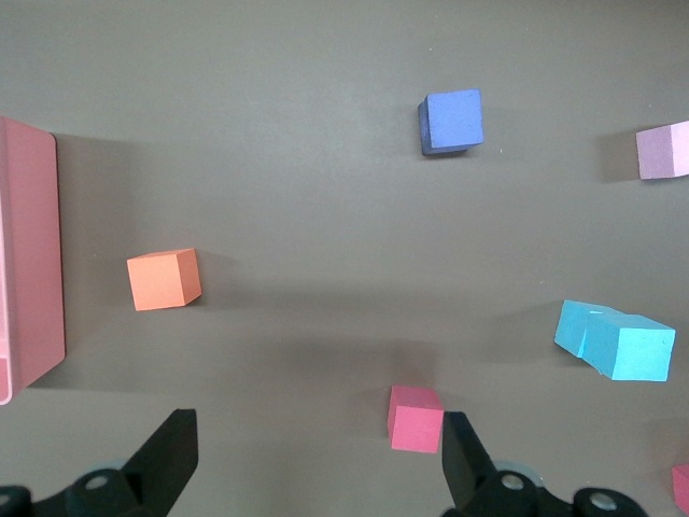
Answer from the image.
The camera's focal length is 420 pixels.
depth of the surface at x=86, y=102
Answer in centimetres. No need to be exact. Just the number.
52
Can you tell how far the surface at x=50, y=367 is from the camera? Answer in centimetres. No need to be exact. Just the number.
53
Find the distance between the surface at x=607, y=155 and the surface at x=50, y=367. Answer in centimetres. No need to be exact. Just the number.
76
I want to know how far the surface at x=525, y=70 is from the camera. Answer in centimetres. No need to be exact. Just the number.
51
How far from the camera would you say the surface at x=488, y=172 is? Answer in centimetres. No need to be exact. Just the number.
53
